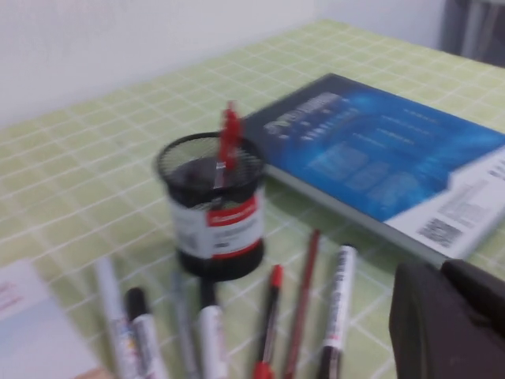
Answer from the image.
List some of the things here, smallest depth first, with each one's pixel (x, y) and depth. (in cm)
- white marker: [214, 353], 34.2 cm
- red pen: [267, 347], 35.3 cm
- white marker: [333, 346], 35.3 cm
- gray pen: [188, 350], 35.4 cm
- white marker: [120, 334], 35.6 cm
- white marker: [142, 320], 36.4 cm
- dark red pencil: [298, 324], 37.1 cm
- black mesh pen holder: [218, 232], 38.1 cm
- red pen: [230, 136], 40.6 cm

